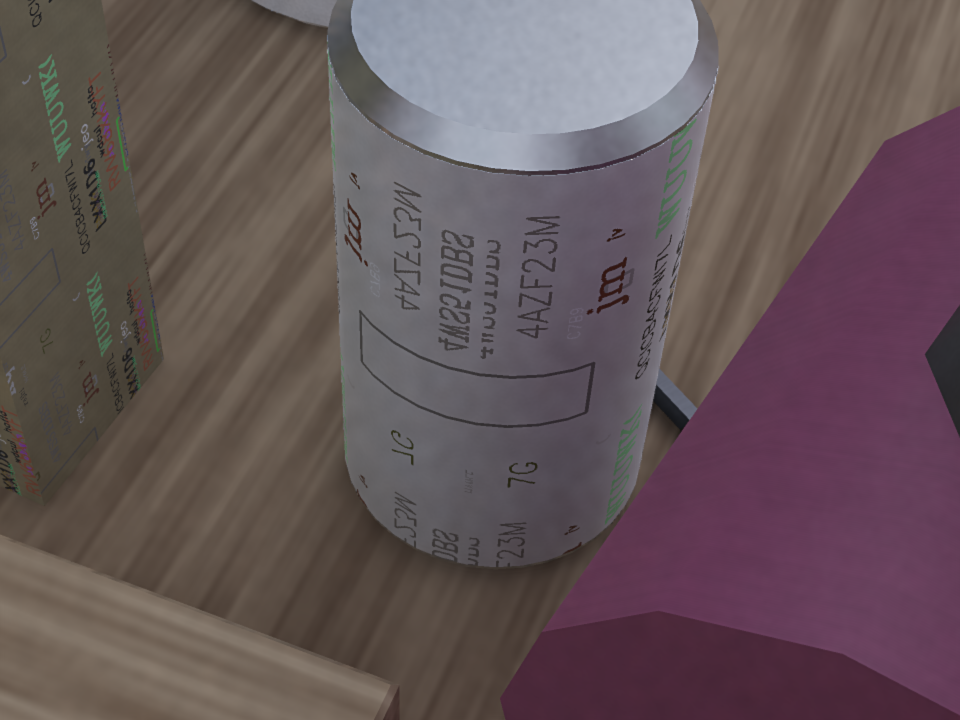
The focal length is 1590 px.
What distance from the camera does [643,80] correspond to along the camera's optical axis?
25.6 cm

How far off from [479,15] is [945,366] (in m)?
0.114

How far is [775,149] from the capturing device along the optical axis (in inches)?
16.84

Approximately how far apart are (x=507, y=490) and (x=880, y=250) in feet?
0.392

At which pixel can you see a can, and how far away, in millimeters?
(508, 257), 262 millimeters

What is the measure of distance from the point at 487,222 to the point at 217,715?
0.332 feet

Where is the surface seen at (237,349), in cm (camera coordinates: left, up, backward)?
(5.7, 0.2, -37.5)

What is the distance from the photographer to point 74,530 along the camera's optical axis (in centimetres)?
34.1

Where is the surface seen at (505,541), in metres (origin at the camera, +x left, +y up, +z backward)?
(-0.005, -0.037, -0.326)

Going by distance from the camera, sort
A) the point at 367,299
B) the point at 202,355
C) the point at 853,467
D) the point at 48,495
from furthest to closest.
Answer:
the point at 202,355
the point at 48,495
the point at 367,299
the point at 853,467

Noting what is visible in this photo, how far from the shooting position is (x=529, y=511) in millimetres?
318

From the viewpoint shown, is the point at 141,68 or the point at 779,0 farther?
the point at 779,0

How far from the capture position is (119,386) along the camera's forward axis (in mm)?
356

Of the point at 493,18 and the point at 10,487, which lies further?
the point at 10,487

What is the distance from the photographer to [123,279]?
0.339 metres

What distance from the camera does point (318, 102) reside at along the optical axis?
1.420 ft

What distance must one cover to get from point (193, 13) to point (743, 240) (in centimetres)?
17.2

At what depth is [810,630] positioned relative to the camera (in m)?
0.161
